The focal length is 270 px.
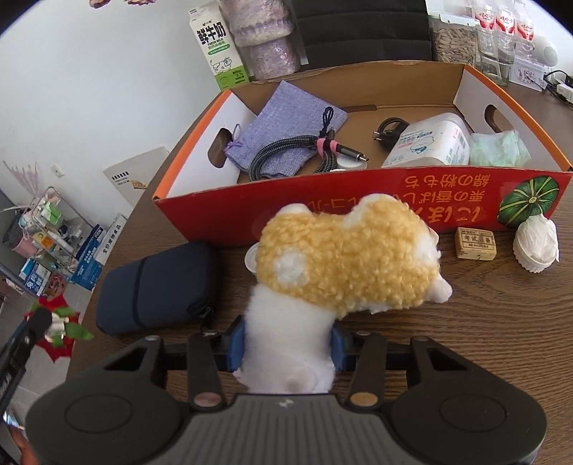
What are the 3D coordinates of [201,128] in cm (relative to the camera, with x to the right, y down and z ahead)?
(-9.1, -13.9, 24.9)

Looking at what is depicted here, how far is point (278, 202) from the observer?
17.4 cm

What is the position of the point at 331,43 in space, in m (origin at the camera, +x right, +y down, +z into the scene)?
(0.087, -0.424, 0.393)

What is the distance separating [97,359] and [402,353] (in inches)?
11.07

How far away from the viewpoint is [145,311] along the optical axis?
192 mm

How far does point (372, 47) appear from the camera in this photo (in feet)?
1.241

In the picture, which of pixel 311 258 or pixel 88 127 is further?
pixel 88 127

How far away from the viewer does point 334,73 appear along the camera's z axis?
276 mm

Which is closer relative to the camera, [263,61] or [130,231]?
[130,231]

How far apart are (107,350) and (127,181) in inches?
41.10

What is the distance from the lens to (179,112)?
70.0 centimetres

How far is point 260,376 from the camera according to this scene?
0.104 metres

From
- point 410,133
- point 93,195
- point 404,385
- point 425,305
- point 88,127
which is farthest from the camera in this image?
point 93,195

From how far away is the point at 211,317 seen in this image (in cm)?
20.2

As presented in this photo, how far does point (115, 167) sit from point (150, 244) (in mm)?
958

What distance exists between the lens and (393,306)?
108 millimetres

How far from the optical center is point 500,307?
141 millimetres

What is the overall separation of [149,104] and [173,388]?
0.858m

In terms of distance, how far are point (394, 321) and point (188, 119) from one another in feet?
2.738

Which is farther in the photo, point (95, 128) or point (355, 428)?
point (95, 128)

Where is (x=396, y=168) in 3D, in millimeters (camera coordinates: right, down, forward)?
(62, -51, 136)

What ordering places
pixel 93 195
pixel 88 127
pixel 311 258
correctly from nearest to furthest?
pixel 311 258 → pixel 88 127 → pixel 93 195

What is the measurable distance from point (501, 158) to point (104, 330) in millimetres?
378
